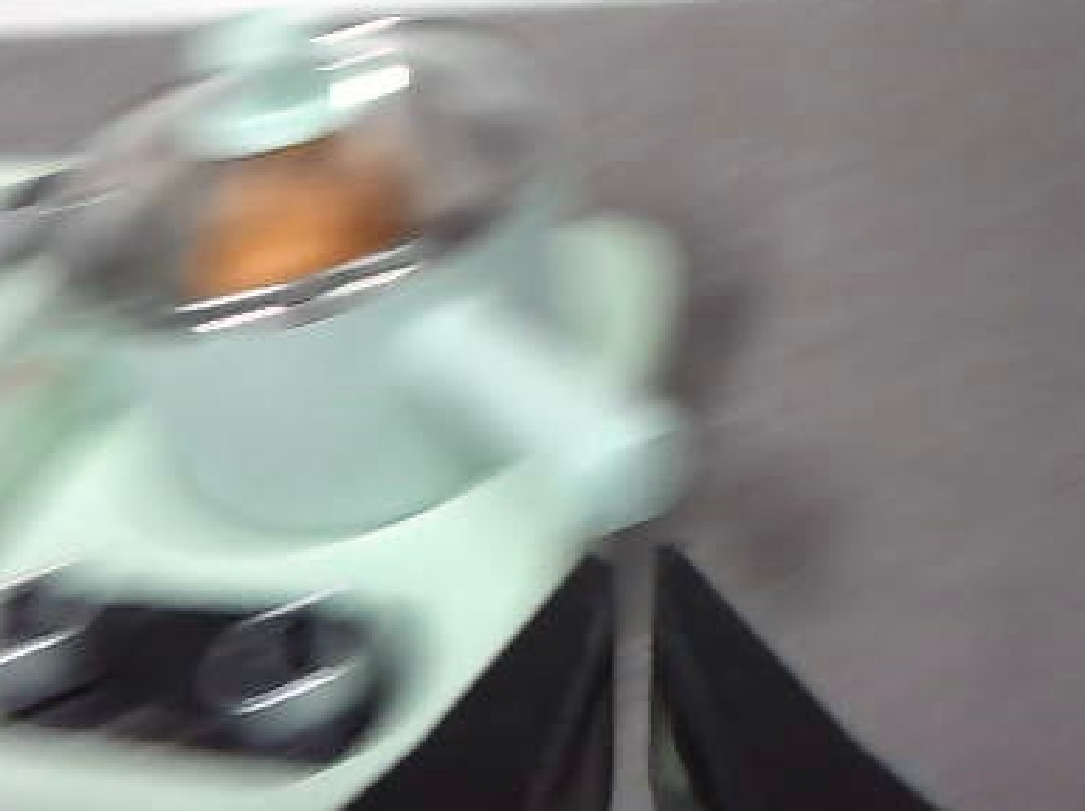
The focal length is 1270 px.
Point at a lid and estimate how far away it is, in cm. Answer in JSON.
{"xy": [317, 161], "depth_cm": 38.2}
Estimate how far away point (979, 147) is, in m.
0.594
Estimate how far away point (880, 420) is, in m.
0.462
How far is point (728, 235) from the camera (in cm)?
57.1
